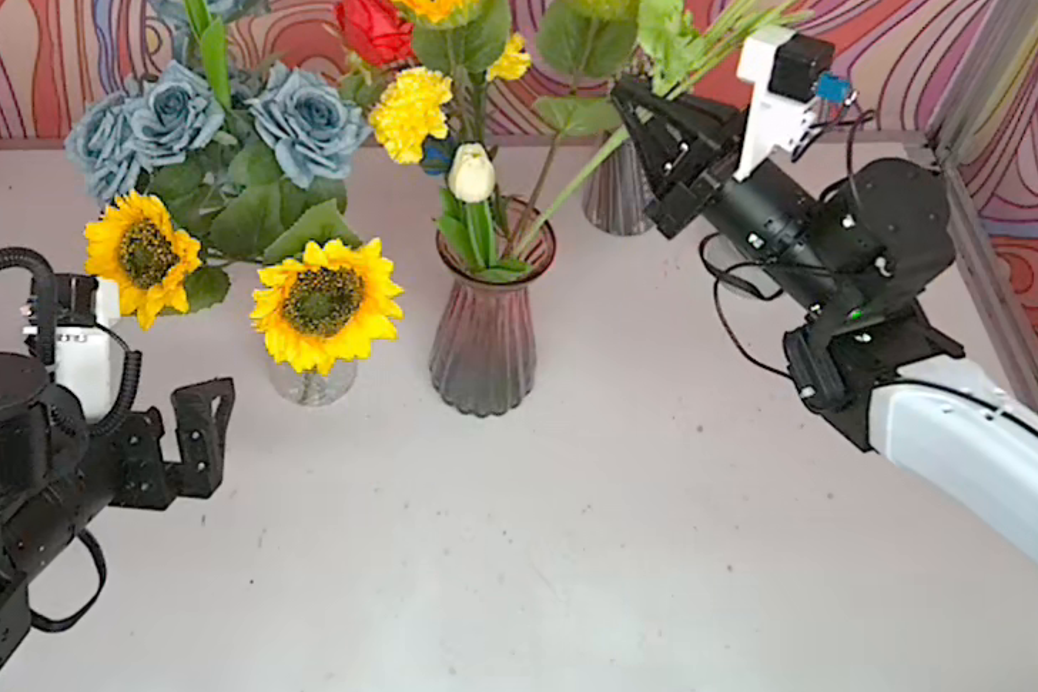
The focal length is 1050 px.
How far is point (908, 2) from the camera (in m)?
1.13
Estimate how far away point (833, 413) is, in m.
0.64
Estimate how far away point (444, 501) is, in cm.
94.1
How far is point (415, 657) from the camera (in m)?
0.86
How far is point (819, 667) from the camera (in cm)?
85.6
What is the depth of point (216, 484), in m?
0.63
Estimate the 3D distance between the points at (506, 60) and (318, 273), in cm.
24.0
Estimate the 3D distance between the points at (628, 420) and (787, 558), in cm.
18.2
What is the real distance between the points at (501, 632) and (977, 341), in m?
0.58
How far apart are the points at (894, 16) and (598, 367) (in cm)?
52.1
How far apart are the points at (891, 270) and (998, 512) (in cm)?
13.7
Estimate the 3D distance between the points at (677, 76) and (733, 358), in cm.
18.6
